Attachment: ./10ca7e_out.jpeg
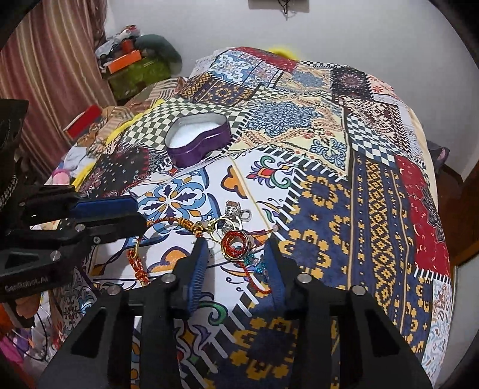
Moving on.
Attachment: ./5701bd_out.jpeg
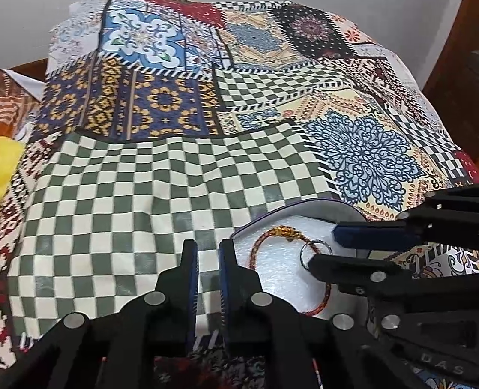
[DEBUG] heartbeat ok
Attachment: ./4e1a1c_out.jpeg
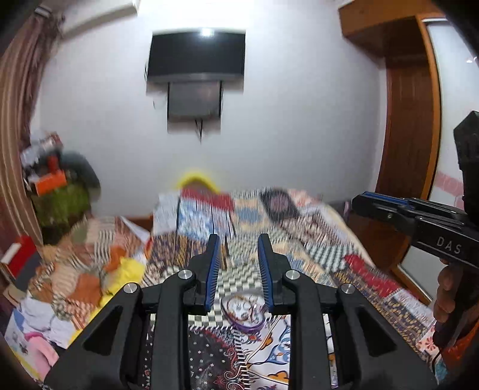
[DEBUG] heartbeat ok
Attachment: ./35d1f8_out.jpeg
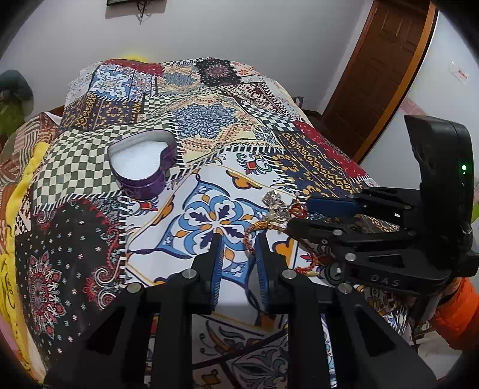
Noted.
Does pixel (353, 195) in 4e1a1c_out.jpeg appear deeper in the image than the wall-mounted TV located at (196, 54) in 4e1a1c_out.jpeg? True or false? True
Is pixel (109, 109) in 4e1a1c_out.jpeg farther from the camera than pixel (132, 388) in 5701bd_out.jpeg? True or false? True
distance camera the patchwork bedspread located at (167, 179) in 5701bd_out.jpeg 20.3 cm
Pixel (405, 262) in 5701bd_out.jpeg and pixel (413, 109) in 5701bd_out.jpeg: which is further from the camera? Pixel (413, 109) in 5701bd_out.jpeg
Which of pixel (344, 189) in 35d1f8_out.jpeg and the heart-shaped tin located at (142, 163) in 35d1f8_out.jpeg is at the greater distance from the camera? Pixel (344, 189) in 35d1f8_out.jpeg
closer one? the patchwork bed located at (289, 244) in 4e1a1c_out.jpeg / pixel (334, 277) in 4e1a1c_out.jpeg Pixel (334, 277) in 4e1a1c_out.jpeg
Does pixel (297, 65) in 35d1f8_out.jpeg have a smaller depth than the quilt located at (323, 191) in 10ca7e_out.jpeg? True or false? False
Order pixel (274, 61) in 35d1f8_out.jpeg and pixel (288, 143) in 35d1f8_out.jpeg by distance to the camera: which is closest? Pixel (288, 143) in 35d1f8_out.jpeg
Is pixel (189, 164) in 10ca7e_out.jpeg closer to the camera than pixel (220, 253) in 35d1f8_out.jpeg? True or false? False
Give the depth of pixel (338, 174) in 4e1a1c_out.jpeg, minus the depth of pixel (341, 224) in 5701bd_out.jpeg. 156.1 cm
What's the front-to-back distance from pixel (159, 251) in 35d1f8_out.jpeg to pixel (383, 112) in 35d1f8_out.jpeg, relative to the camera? 105.7 cm
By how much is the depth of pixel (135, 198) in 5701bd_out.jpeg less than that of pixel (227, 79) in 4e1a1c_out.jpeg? 98.2 cm
